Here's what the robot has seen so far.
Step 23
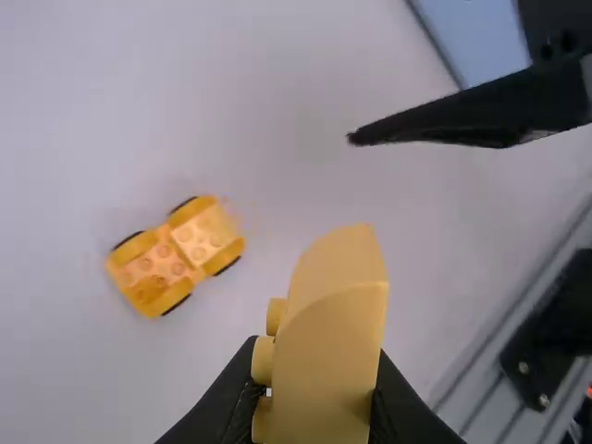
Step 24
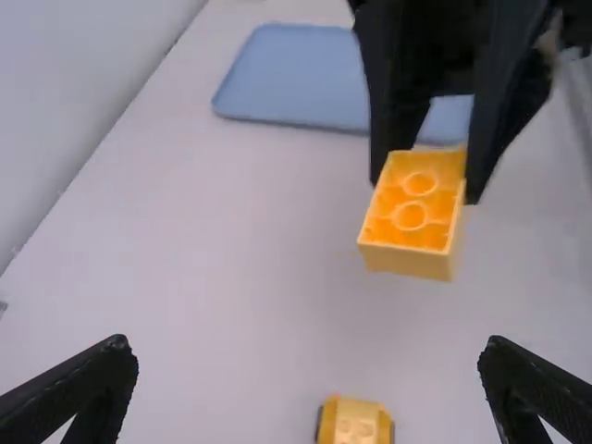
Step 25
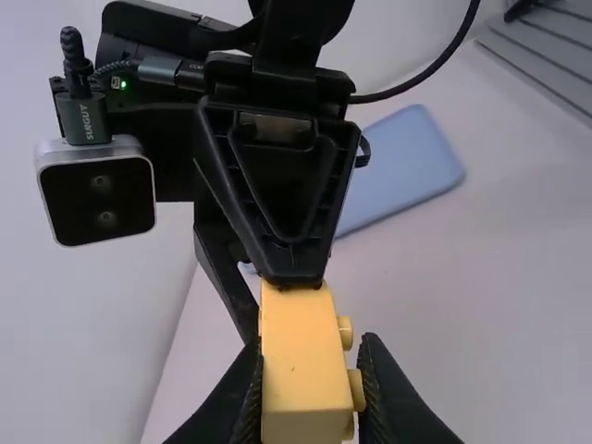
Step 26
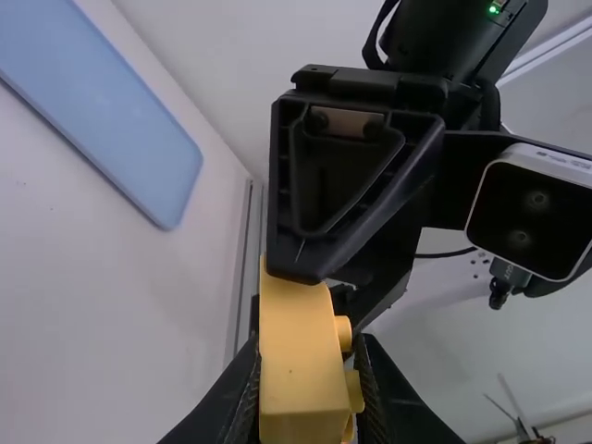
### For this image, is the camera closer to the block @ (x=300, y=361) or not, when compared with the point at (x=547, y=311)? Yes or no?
Yes

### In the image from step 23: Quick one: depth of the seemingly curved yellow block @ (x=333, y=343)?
62 millimeters

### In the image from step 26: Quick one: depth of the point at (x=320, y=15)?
737 millimeters

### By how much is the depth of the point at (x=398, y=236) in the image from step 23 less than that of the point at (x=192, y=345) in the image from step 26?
88 millimeters

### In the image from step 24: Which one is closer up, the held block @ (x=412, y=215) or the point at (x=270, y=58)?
The held block @ (x=412, y=215)

